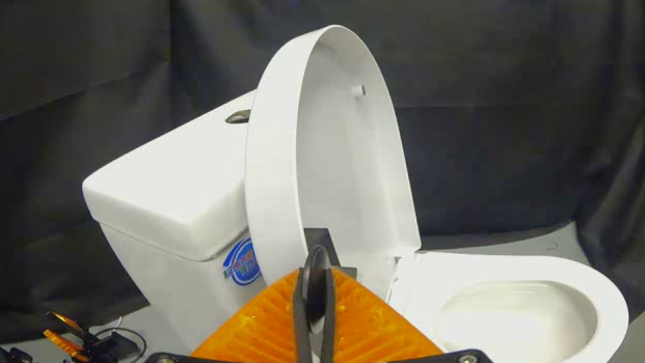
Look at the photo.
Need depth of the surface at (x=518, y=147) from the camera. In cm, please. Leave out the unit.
99.4

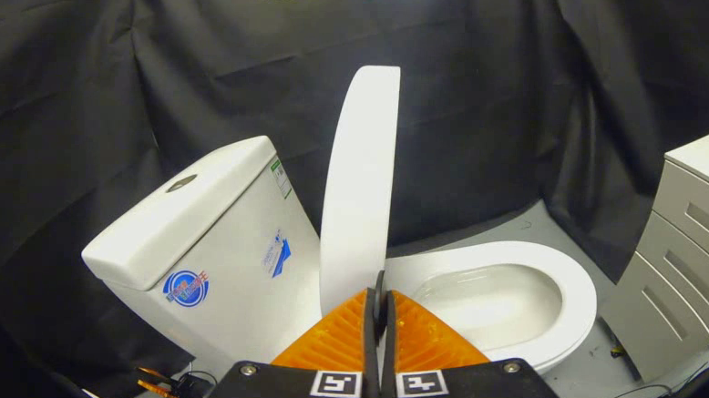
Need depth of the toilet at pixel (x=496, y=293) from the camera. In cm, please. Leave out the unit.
49.6

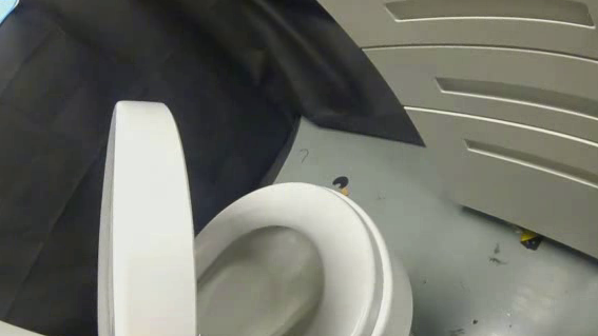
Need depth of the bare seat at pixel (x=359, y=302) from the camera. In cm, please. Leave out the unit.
24.8

